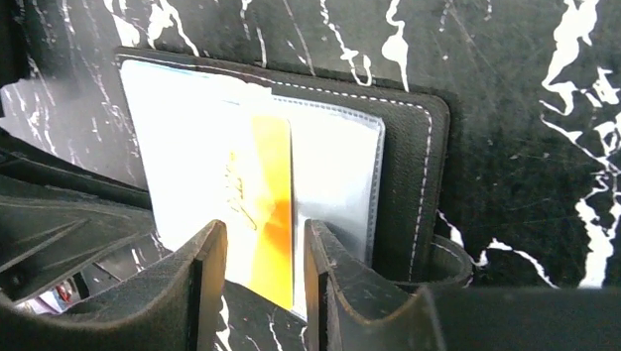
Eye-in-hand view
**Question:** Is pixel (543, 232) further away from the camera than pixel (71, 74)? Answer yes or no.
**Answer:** no

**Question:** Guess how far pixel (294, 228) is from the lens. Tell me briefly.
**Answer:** Approximately 15.7 cm.

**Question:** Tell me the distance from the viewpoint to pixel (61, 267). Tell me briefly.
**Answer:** Somewhere near 21.4 cm.

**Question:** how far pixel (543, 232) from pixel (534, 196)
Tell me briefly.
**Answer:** approx 0.9 cm

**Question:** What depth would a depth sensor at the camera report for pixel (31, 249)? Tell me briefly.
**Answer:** 19.6 cm or so.

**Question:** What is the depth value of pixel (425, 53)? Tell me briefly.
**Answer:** About 11.0 cm.

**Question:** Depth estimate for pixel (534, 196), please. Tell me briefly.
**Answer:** Roughly 10.6 cm.

